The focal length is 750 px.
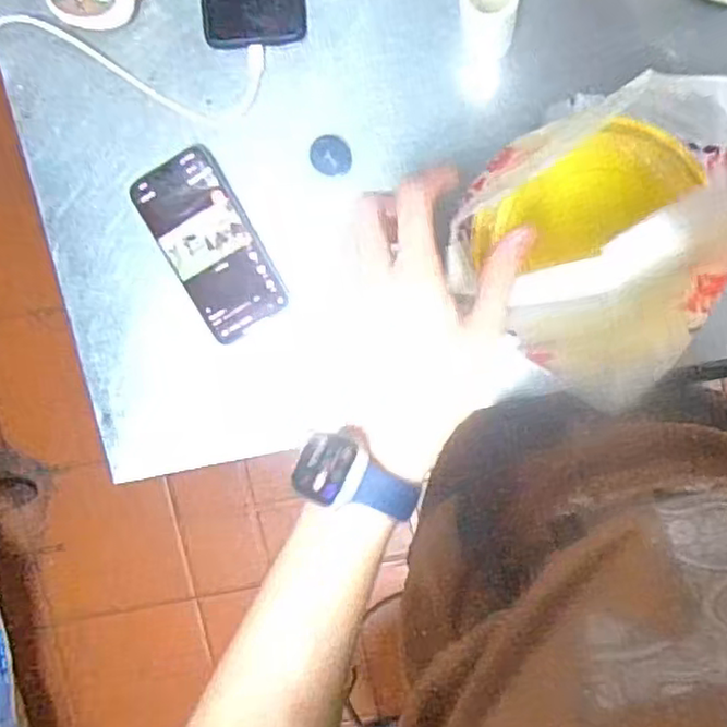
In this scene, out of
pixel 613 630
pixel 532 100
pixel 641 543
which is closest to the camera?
pixel 613 630

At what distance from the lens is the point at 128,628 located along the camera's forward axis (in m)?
1.68

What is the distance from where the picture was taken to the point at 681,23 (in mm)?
596

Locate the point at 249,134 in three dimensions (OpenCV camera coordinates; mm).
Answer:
(-86, -174, 610)

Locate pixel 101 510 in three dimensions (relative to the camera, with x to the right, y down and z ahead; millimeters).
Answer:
(-556, 319, 1648)

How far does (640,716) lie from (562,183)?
378 millimetres

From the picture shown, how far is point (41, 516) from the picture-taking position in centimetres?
158.2

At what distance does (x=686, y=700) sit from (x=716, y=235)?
285 millimetres

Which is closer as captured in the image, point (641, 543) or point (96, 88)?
point (641, 543)

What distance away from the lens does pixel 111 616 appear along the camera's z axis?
166.3 centimetres

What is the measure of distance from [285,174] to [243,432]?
0.678 ft

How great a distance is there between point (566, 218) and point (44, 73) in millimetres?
417

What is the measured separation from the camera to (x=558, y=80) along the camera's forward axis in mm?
616

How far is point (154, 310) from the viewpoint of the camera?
0.63 meters

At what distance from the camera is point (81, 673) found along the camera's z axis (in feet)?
5.32

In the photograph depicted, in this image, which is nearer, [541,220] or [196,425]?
[541,220]

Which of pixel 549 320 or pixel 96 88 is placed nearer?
pixel 549 320

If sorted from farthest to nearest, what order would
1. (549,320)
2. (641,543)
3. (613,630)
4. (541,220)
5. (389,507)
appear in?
(541,220)
(549,320)
(389,507)
(641,543)
(613,630)

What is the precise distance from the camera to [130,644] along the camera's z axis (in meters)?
1.68

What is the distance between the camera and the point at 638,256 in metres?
0.41

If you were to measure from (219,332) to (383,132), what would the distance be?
0.20 m

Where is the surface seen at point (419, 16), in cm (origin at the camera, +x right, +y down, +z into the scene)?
(4.4, -26.1, 59.5)

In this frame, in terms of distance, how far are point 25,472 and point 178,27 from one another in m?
1.20
